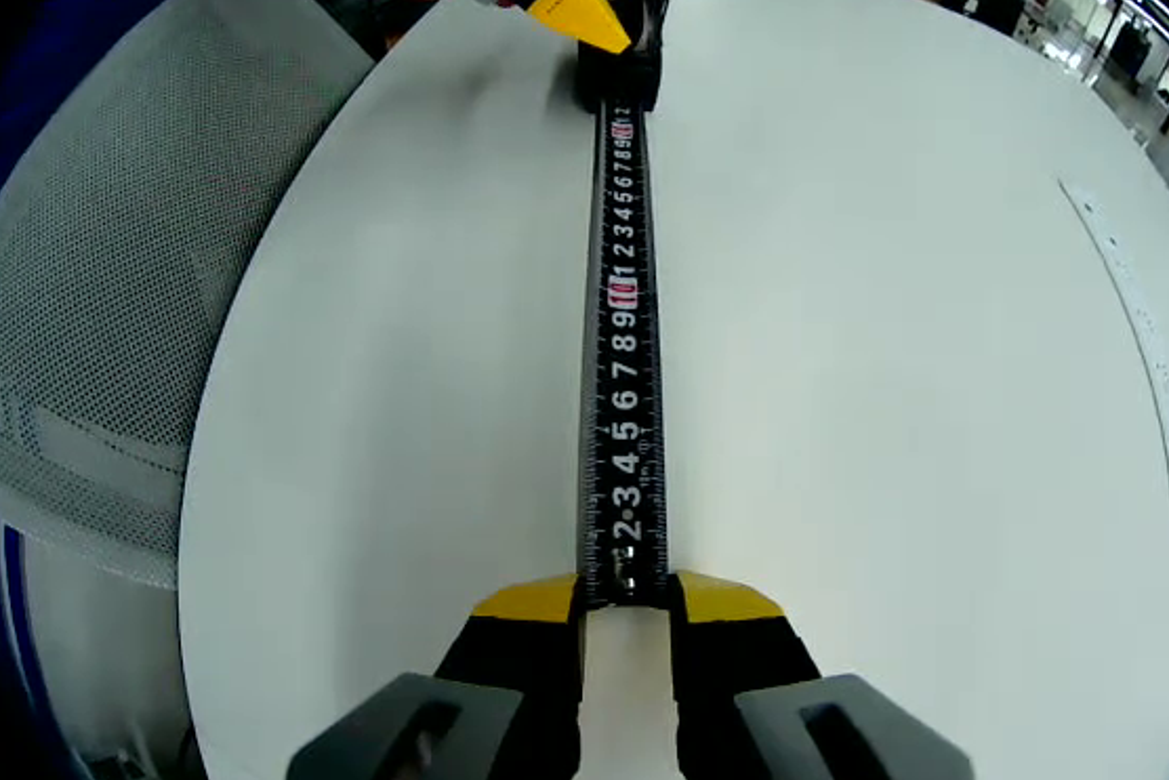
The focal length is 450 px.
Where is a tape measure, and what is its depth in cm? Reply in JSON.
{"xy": [625, 549], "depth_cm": 11.0}
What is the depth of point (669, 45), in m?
0.25
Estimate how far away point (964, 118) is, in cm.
22.4
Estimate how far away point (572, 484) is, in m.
0.14
